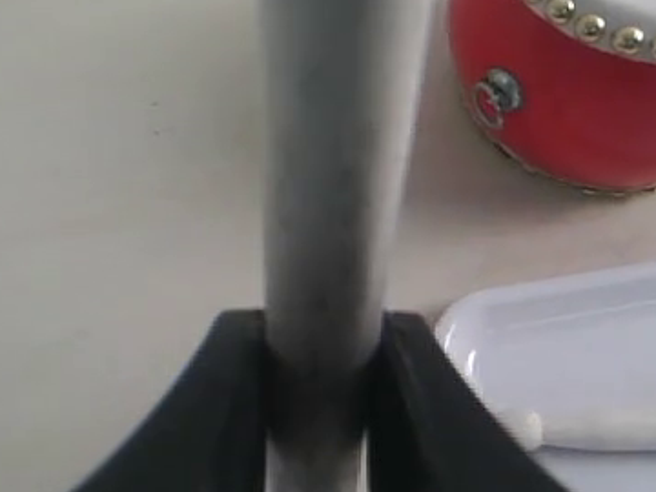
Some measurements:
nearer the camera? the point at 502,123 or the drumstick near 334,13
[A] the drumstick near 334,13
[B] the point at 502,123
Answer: [A] the drumstick near 334,13
